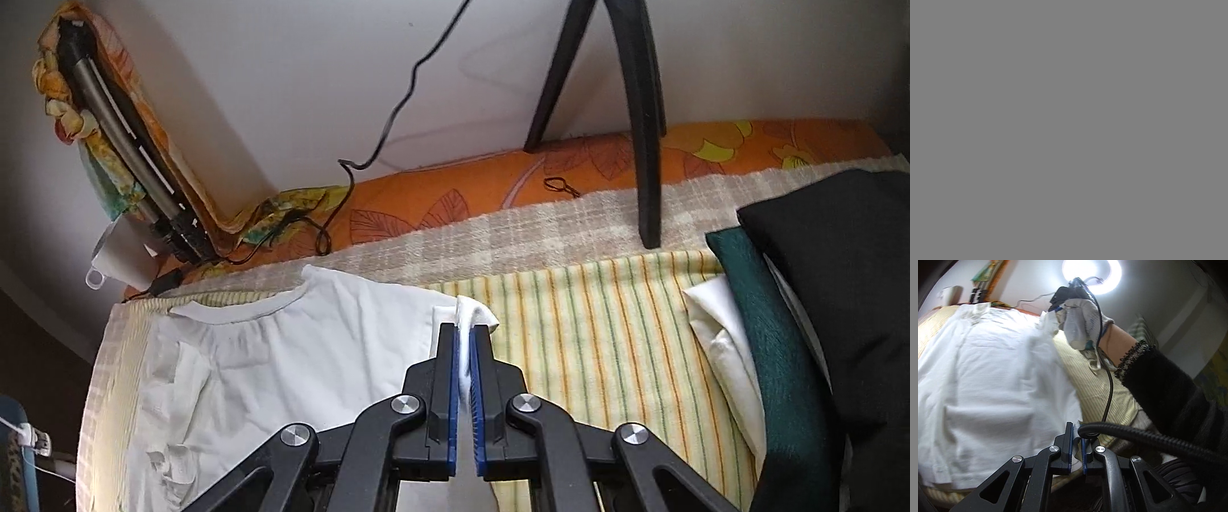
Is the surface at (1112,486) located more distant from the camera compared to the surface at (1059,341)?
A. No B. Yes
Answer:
A
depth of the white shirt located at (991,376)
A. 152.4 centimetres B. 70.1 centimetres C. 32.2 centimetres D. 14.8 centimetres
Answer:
D
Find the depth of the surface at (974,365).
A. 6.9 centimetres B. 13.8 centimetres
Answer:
B
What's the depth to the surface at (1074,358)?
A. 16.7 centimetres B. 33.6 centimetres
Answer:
B
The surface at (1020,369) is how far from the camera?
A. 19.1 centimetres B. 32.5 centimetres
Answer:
A
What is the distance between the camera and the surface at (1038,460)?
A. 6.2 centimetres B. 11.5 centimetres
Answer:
A
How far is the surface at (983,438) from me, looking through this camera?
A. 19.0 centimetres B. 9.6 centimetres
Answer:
B
